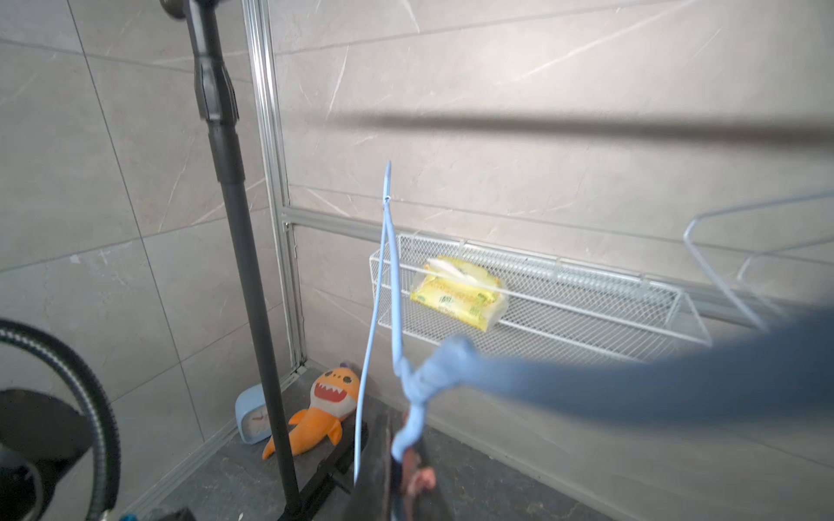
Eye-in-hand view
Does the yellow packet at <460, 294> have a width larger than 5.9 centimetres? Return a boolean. true
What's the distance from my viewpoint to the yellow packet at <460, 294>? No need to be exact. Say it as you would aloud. forty-two centimetres
